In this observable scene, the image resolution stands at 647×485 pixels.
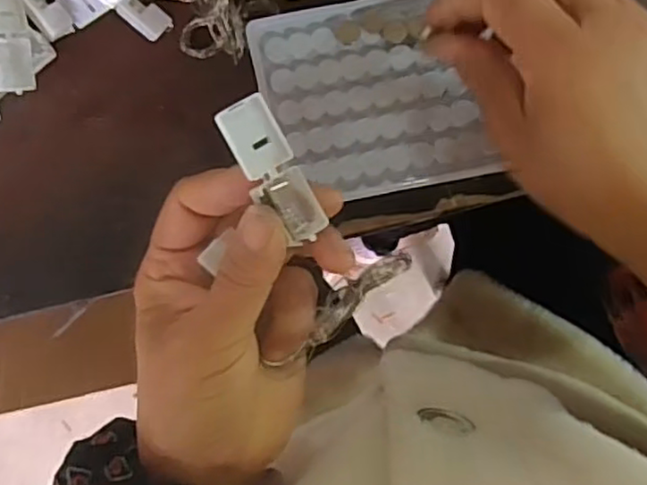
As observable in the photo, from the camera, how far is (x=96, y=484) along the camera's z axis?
256 millimetres

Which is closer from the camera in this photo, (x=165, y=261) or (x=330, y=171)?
(x=165, y=261)

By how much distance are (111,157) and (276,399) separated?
6.00 inches

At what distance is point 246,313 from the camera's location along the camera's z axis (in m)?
0.243

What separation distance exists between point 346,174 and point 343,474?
0.428 feet

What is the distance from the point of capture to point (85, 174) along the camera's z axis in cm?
33.5

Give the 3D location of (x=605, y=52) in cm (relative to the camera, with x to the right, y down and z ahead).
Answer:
(9.7, -6.7, 23.2)

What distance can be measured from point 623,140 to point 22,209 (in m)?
0.278

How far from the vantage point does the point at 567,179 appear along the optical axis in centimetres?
26.3

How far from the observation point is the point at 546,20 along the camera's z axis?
9.30 inches

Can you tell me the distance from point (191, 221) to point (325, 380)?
0.198 metres

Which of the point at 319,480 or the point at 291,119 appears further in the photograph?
the point at 291,119

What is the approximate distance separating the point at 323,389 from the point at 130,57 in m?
0.228

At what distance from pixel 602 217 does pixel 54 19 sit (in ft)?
0.877

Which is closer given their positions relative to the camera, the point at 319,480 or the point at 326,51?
the point at 319,480

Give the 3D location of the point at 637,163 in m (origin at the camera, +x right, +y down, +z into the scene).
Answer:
(0.112, -0.029, 0.245)

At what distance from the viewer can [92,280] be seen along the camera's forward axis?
13.32 inches

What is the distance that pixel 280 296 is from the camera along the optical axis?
0.270 meters

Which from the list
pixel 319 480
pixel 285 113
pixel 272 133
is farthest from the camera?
pixel 285 113

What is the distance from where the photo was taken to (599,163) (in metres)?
0.252

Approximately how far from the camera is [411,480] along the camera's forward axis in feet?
0.815

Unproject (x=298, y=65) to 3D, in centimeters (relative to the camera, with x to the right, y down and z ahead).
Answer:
(-1.3, -8.6, 31.2)

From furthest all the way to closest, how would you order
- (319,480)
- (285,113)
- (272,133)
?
(285,113) → (319,480) → (272,133)
